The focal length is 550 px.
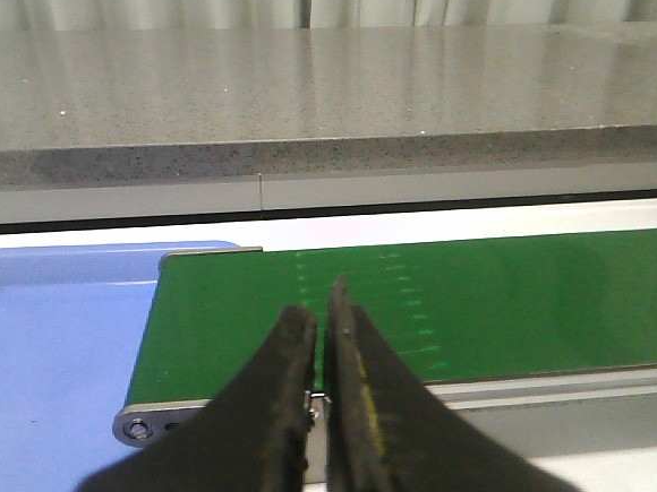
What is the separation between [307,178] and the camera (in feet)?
1.98

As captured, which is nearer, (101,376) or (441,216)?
(101,376)

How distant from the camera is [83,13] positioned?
3.505ft

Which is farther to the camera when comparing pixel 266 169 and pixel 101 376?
pixel 266 169

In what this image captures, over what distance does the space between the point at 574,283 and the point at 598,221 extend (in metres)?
0.25

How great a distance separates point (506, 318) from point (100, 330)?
315mm

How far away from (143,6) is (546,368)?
104.0 centimetres

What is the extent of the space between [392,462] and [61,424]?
1.223 ft

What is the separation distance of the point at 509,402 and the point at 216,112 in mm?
471

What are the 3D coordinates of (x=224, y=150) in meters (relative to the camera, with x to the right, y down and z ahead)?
(-0.108, -0.099, 0.574)

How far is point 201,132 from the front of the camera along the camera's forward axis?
23.35 inches

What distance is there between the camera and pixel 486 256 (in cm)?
43.3

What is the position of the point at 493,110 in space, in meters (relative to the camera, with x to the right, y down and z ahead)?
(0.198, -0.164, 0.664)

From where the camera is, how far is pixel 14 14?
105.8cm

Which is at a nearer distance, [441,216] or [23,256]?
[23,256]

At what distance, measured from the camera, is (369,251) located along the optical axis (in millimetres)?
440

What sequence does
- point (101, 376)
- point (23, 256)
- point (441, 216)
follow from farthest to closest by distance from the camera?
point (441, 216), point (23, 256), point (101, 376)

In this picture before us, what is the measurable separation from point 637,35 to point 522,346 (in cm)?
93.1

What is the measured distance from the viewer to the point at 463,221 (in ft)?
2.04

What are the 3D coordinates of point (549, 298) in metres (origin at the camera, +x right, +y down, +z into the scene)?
(0.152, 0.036, 0.388)

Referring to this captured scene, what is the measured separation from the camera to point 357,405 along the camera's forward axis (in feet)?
0.26

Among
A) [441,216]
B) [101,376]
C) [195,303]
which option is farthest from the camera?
[441,216]

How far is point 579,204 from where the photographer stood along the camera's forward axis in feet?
2.13
